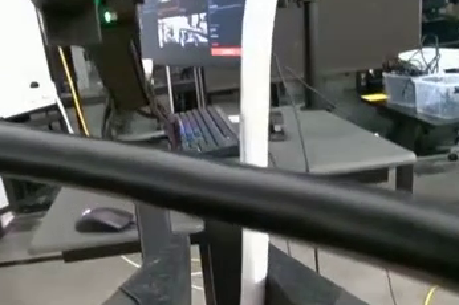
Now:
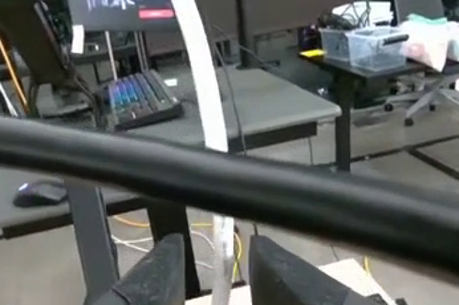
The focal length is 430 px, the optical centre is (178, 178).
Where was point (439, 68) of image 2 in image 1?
out of view
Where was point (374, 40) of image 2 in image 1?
[444, 87]
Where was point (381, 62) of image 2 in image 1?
[451, 110]
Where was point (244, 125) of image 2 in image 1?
[311, 166]
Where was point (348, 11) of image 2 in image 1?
[415, 57]
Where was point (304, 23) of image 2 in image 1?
[366, 67]
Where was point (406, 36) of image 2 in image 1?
out of view
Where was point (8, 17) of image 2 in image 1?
[109, 49]
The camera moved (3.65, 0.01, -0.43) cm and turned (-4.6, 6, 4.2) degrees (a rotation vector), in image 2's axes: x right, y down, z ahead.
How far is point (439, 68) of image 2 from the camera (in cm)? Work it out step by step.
Same point in image 1: out of view, so can't triangulate
Depth: about 181.4 cm
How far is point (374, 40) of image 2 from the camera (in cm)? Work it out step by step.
Same point in image 1: (444, 87)
Lens distortion: small
With the camera's turn undone = (444, 87) rotated by (4.6, -6, -4.2) degrees = (382, 39)
Shift in x = 382 - 374 = 8 px, too small to triangulate
Depth: about 190.1 cm
